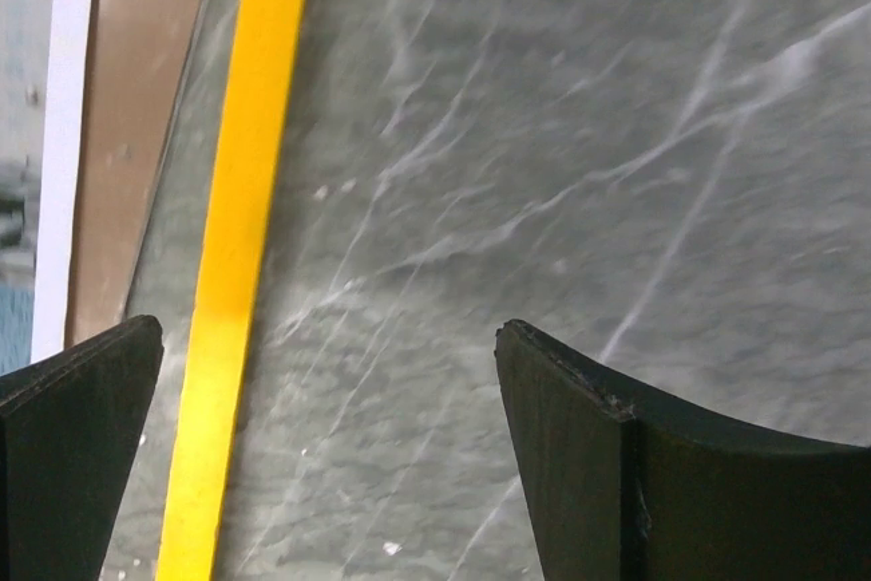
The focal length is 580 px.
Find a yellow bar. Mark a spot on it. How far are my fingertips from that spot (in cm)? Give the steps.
Where the fingertips would meet: at (327, 330), depth ≈ 14.9 cm
Yellow bar: at (212, 350), depth ≈ 20.8 cm
Ahead = object depth − fingertip depth = 20.8 − 14.9 = 5.9 cm
Right of the fingertips ≈ -4.4 cm
Down from the fingertips ≈ 1.5 cm
Total distance = √(ahead² + right² + down²) = √(5.9² + (-4.4)² + 1.5²) = 7.5 cm
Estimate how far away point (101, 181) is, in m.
0.21
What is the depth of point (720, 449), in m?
0.06
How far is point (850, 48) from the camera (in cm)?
20.6
